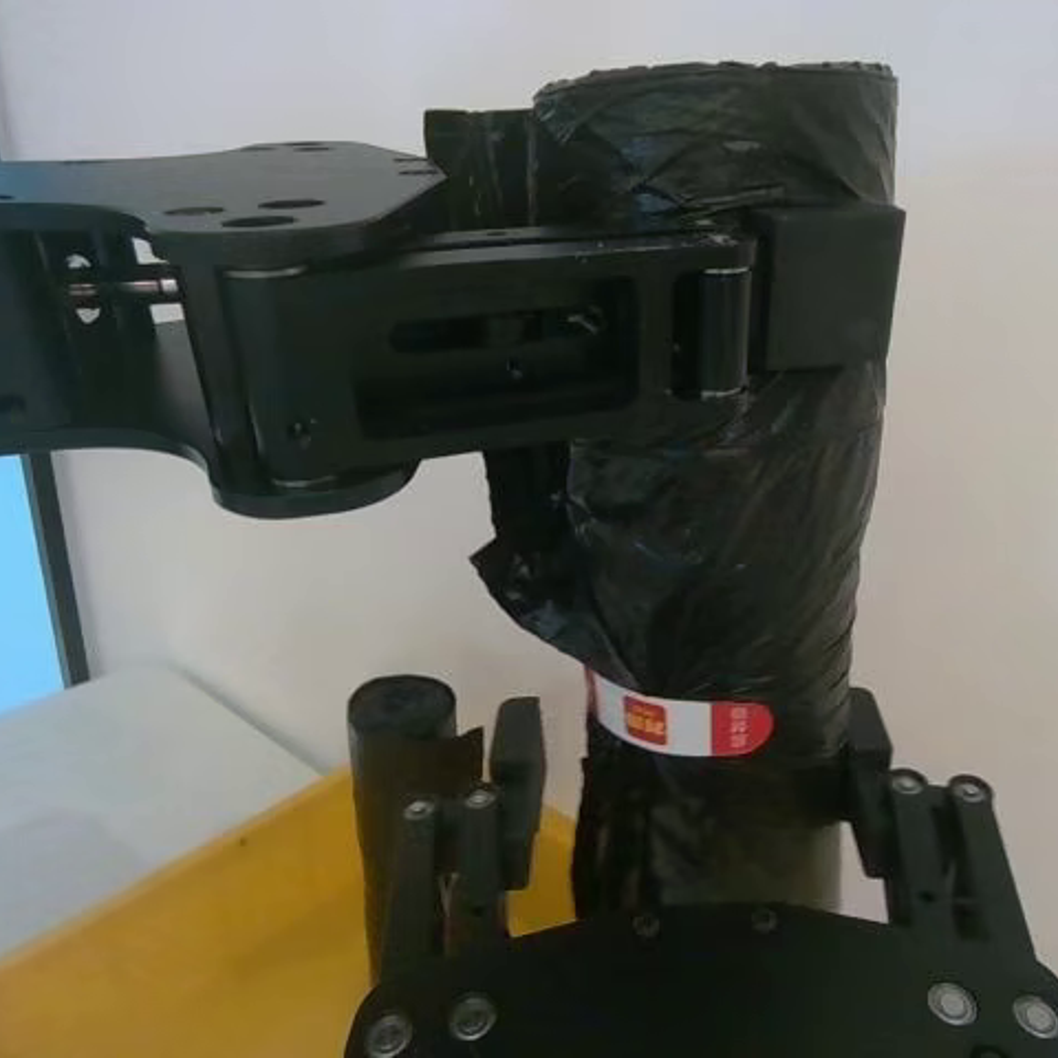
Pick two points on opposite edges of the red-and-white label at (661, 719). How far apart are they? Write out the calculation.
True size ≈ 2.9 cm
Endpoints: (594, 707), (768, 739)
Size in pixels = √((768 − 594)² + (739 − 707)²) = 177 px
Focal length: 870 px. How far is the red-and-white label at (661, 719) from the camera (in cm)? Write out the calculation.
Depth = focal length × true size / size in pixels = 870 × 2.9 / 177 = 14.3 cm
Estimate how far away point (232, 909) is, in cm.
43.3
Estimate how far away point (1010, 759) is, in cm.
31.4
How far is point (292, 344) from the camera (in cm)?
8.7
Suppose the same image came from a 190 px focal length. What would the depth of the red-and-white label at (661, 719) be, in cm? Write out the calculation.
Depth = focal length × true size / size in pixels = 190 × 2.9 / 177 = 3.1 cm
